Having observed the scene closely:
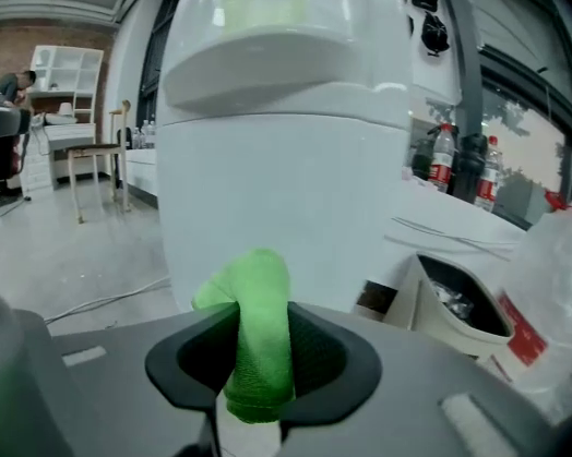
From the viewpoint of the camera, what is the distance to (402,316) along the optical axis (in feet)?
0.968

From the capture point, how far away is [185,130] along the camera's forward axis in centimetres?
14.7

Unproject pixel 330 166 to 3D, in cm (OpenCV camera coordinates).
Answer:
(3.1, -4.2, 10.7)

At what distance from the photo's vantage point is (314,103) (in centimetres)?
9.6

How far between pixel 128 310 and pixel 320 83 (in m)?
0.539

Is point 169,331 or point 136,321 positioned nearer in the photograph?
point 169,331

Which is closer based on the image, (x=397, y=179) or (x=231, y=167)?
(x=397, y=179)

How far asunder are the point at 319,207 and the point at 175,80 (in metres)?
0.191

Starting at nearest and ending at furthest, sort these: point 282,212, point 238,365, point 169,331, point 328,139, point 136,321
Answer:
point 169,331, point 238,365, point 328,139, point 282,212, point 136,321

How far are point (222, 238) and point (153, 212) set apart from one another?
3.229ft

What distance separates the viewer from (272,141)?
11.6 centimetres

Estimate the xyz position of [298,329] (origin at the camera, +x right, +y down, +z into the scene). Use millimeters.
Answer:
(8, 56, 84)

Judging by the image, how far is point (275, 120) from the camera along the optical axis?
0.110 m

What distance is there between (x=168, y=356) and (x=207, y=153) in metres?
0.163

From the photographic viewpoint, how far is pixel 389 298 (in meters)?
0.425

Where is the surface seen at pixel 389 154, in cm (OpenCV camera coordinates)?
(6.6, -4.5, 9.2)

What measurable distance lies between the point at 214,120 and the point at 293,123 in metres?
0.080

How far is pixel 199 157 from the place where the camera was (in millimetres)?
150

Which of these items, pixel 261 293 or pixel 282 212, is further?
pixel 282 212

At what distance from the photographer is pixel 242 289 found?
0.097 meters

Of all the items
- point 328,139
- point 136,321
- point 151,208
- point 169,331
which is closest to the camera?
point 169,331

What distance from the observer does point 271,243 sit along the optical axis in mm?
144

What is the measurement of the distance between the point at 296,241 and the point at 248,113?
4.44 inches
